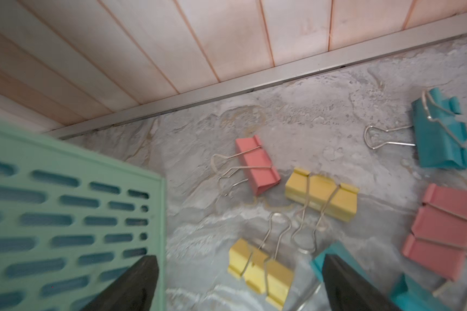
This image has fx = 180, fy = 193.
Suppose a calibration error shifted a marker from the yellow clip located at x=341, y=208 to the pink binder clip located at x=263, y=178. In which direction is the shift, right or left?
left

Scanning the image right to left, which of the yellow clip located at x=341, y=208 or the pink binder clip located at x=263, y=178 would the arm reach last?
the pink binder clip

